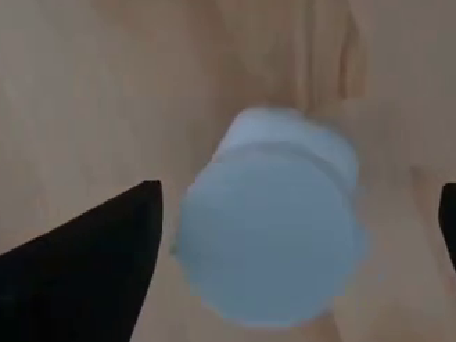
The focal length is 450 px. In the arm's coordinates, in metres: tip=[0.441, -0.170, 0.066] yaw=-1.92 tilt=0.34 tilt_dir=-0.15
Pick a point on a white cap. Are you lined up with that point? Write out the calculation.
White cap: pixel (270, 222)
Going straight down, the gripper lands at: (312, 207)
Offset right in the picture ≈ -0.009 m
Offset up in the picture ≈ 0.000 m
Picture right, in the arm's axes = (cos(yaw), sin(yaw)) = (cos(-1.92), sin(-1.92)) = (-0.342, -0.940)
Picture up, in the arm's axes = (-sin(yaw), cos(yaw)) = (0.940, -0.342)
Move = offset right · picture right + offset up · picture up = -0.009 · (-0.342, -0.940) + 0.000 · (0.940, -0.342) = (0.003, 0.008) m
Target = tip + move = (0.441, -0.170) + (0.003, 0.008) = (0.444, -0.162) m
Length of the move = √(0.003² + 0.008²) = 0.009 m
Lined up (within 0.02 m)? 0.009 < 0.02, so yes
